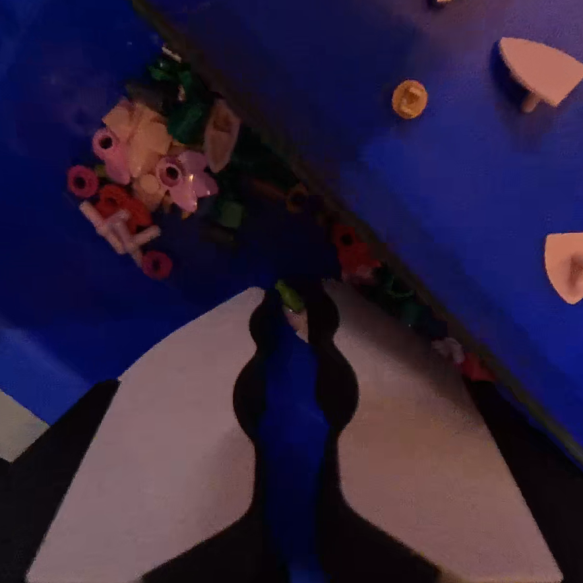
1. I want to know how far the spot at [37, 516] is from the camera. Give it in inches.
It's 3 in away.
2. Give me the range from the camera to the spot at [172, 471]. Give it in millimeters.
I'd estimate 75 mm.
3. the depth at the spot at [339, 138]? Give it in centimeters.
Depth: 13 cm.
